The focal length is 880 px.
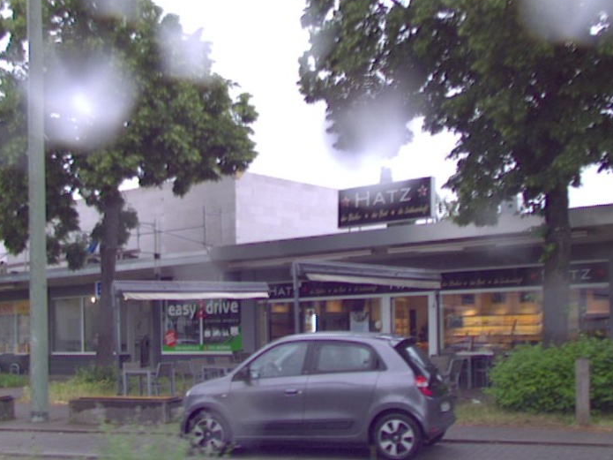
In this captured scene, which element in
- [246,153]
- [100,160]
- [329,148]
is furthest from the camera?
[246,153]

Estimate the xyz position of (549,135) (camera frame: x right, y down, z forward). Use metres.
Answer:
(3.77, -1.40, 14.39)

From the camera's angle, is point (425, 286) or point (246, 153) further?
point (246, 153)

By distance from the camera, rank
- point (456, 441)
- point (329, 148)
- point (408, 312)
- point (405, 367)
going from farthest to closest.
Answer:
point (408, 312), point (329, 148), point (456, 441), point (405, 367)

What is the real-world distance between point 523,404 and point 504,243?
264 inches

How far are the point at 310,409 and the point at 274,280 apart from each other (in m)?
15.3

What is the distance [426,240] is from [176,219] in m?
9.90

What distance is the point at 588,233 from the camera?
1933 cm

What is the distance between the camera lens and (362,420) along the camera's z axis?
10.4 m

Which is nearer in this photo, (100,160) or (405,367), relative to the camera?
(405,367)

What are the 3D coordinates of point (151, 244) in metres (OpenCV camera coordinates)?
(-5.17, 0.45, 28.96)

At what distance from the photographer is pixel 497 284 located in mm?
21954

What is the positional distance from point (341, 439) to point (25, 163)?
11800 millimetres

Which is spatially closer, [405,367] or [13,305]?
[405,367]

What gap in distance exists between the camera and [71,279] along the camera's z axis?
3013 centimetres

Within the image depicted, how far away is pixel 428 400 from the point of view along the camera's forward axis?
10.4m

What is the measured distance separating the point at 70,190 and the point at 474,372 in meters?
11.4

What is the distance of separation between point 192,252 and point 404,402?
18160 mm

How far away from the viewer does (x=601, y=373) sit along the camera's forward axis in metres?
14.1

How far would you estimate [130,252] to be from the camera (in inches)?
1164

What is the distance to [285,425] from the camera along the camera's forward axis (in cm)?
1071

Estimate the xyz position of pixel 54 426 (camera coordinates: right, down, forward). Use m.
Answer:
(-4.44, 3.34, 14.93)

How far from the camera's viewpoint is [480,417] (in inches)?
557
